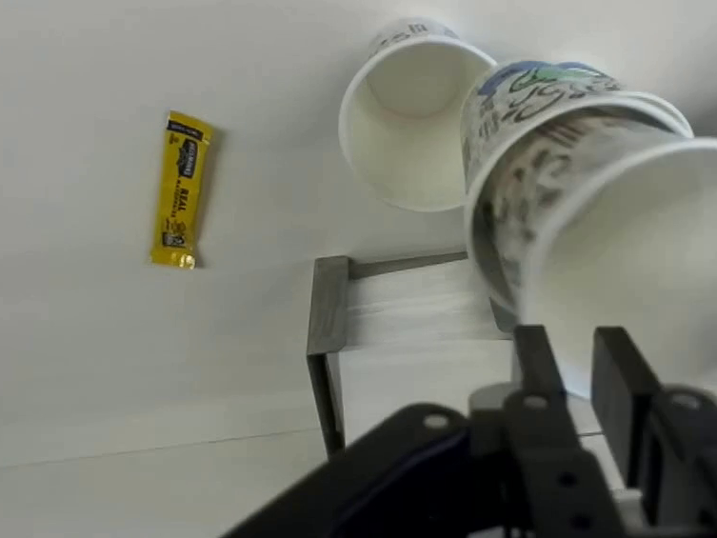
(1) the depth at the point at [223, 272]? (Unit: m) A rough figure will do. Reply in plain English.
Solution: Looking through the camera, the point at [223, 272] is about 0.51 meters away.
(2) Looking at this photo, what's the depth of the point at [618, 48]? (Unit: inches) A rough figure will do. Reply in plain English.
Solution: The depth of the point at [618, 48] is 17 inches.
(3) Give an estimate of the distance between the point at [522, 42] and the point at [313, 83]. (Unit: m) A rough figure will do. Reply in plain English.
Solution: The point at [522, 42] and the point at [313, 83] sit about 0.13 meters from each other.
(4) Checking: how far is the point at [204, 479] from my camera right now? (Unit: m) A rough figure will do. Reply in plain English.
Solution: The depth of the point at [204, 479] is 0.58 meters.
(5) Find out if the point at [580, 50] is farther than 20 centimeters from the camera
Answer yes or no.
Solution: yes
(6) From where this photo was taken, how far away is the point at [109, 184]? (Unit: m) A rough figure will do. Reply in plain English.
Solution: The point at [109, 184] sits 0.48 meters from the camera.
